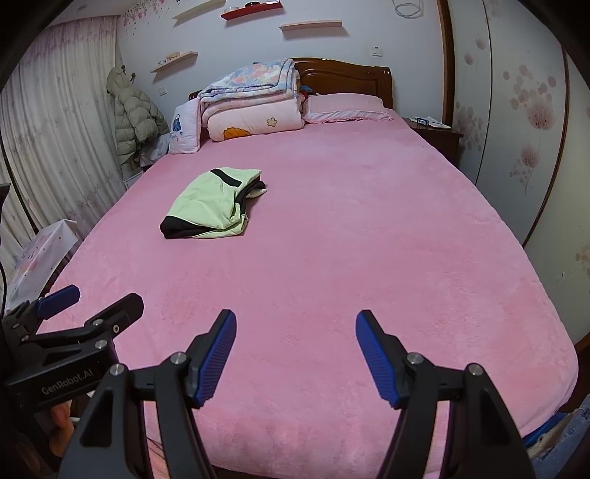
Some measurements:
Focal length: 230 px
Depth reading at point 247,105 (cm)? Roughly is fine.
116 cm
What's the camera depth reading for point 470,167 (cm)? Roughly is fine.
133 cm
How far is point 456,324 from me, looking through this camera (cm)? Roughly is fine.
30 cm
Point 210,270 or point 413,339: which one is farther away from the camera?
point 210,270
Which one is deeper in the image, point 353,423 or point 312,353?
point 312,353
